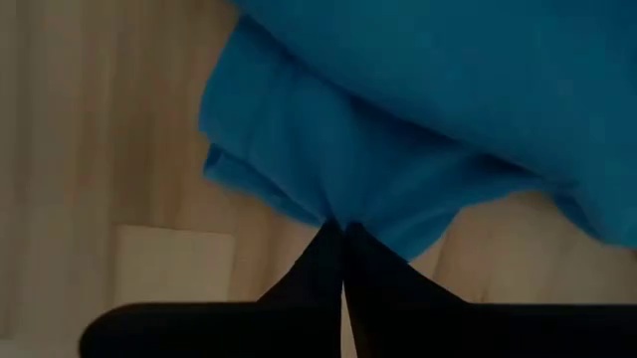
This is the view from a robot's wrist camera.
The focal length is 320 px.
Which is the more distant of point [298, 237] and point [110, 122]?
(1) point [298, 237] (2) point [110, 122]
1
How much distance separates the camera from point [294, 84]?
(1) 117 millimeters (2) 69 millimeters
1
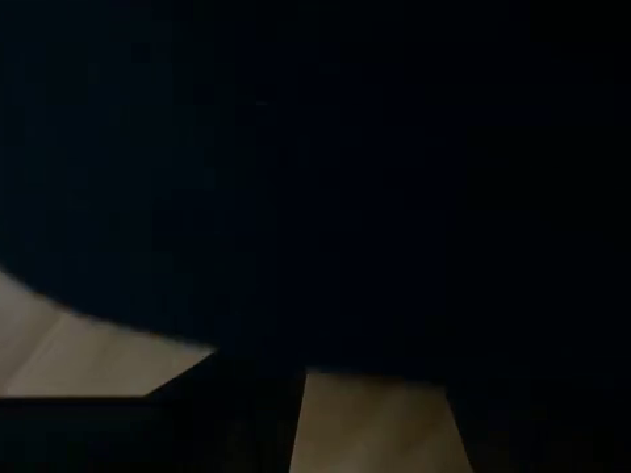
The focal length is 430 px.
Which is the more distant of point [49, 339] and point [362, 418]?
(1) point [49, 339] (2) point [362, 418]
1
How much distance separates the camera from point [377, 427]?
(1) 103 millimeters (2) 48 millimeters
1
